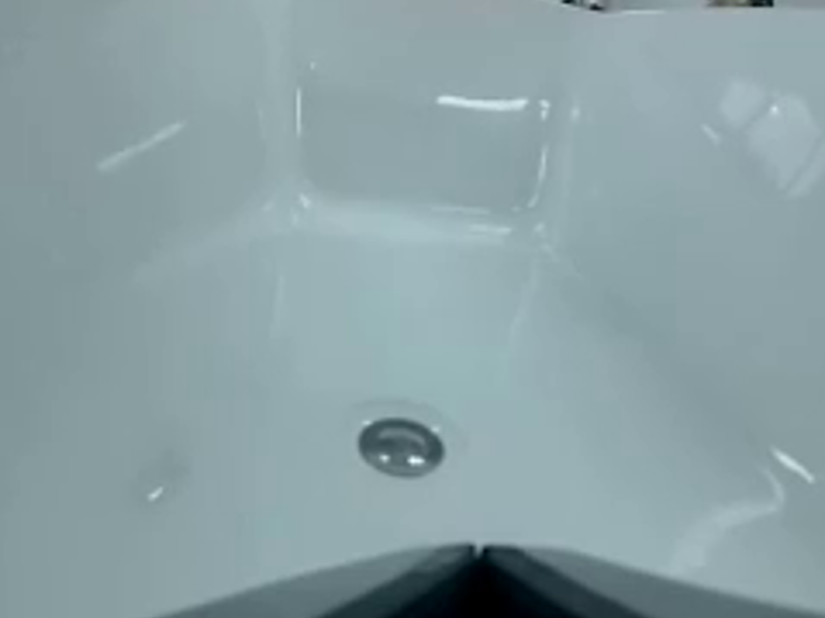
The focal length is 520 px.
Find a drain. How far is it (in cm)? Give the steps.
Pixel: (395, 447)
Endpoints: (360, 434), (438, 460)
Apparent span = √((438 − 360)² + (460 − 434)²) = 82 px
Physical span ≈ 6.5 cm
Distance from the camera = focal length × physical span / apparent span = 520 × 6.5 / 82 = 41.2 cm
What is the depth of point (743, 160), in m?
0.567
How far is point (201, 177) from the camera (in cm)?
60.3
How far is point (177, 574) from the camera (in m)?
0.252
